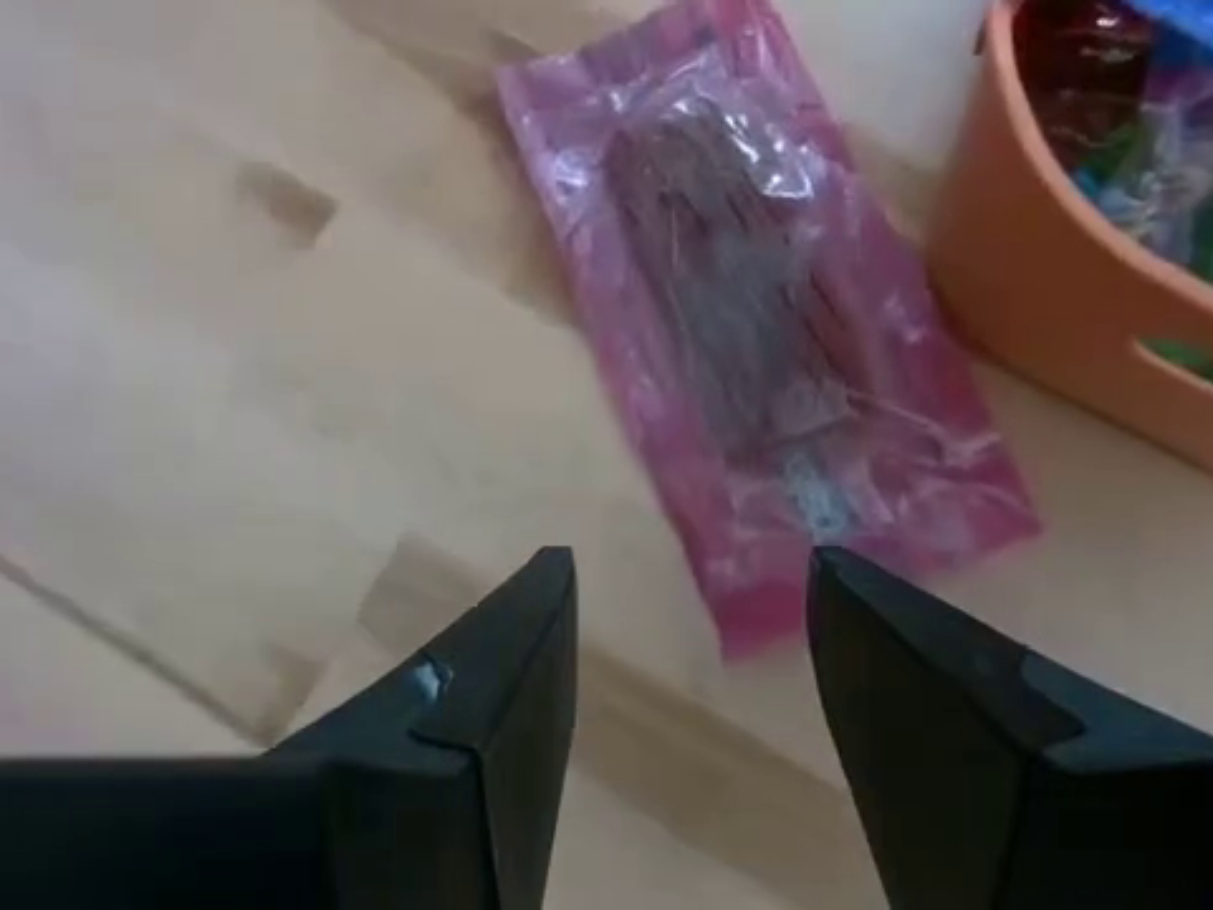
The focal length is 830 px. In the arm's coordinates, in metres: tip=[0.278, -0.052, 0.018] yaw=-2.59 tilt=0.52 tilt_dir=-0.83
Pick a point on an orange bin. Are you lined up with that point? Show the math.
Orange bin: pixel (1057, 294)
Spot straight below the gripper: (718, 589)
Offset right in the picture: about 0.043 m
Offset up in the picture: about 0.037 m
Picture right, in the arm's axes = (cos(yaw), sin(yaw)) = (cos(-2.59), sin(-2.59)) = (-0.852, -0.524)
Picture up, in the arm's axes = (-sin(yaw), cos(yaw)) = (0.524, -0.852)
Move = offset right * picture right + offset up * picture up = 0.043 * (-0.852, -0.524) + 0.037 * (0.524, -0.852) = (-0.017, -0.054) m
New position = tip + move = (0.278, -0.052) + (-0.017, -0.054) = (0.261, -0.106) m
Distance to move = sqrt((-0.017)^2 + (-0.054)^2) = 0.057 m
Lined up (within 0.02 m)? 0.057 >= 0.02, so no
